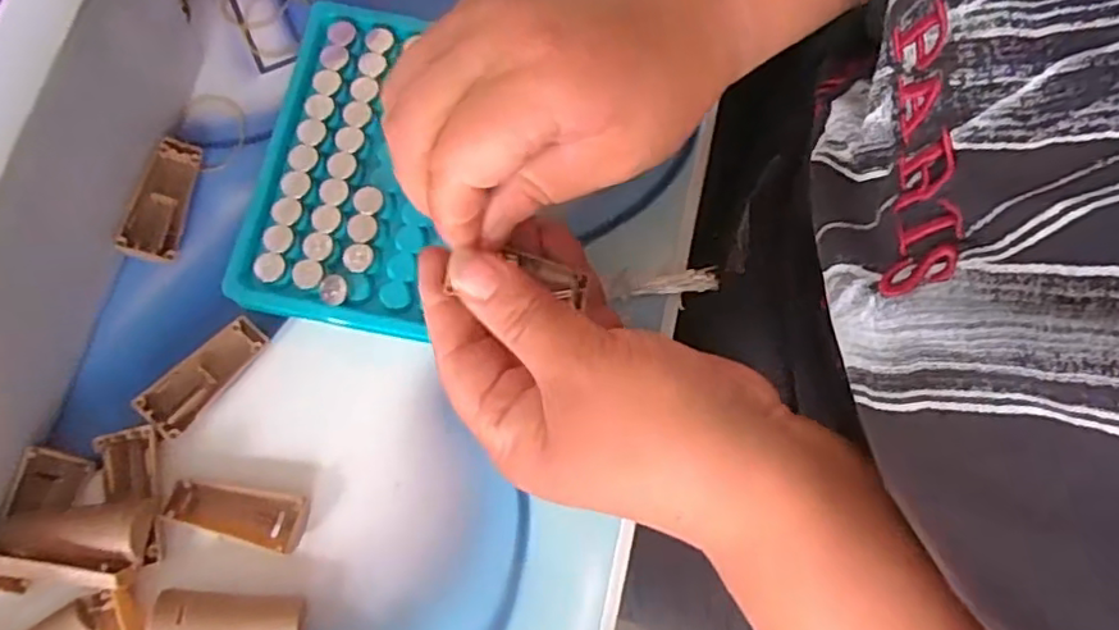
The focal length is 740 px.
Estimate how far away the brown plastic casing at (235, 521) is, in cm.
27.1
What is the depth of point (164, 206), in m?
0.294
